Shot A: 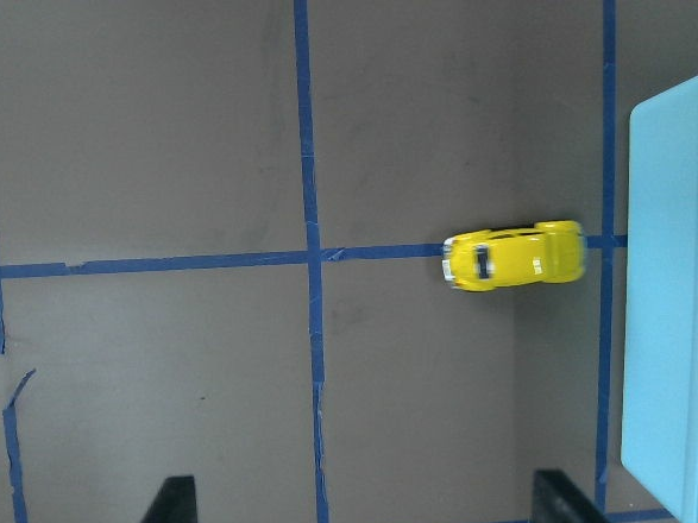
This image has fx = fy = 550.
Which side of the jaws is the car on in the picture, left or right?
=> right
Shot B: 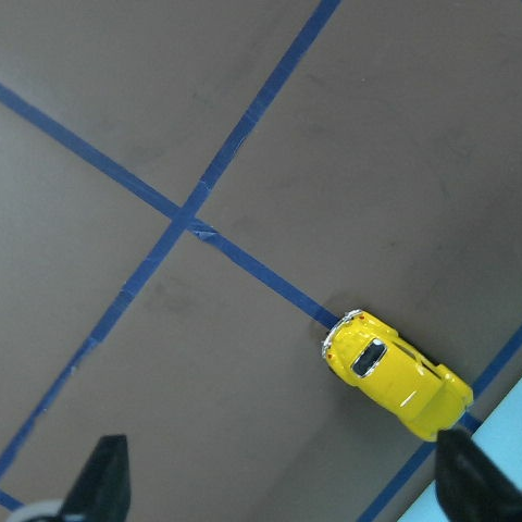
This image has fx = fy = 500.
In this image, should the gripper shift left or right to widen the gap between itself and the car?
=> left
